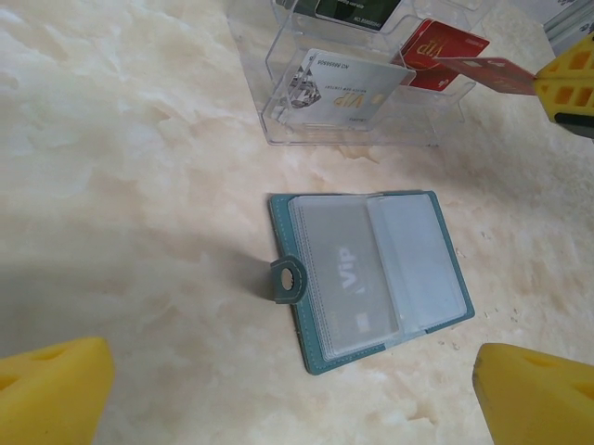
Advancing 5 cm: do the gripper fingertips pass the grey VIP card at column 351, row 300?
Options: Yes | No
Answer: No
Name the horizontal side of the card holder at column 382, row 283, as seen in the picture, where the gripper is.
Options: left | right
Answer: left
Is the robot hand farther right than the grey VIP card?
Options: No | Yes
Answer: No
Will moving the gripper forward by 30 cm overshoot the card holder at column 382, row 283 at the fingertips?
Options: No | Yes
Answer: Yes
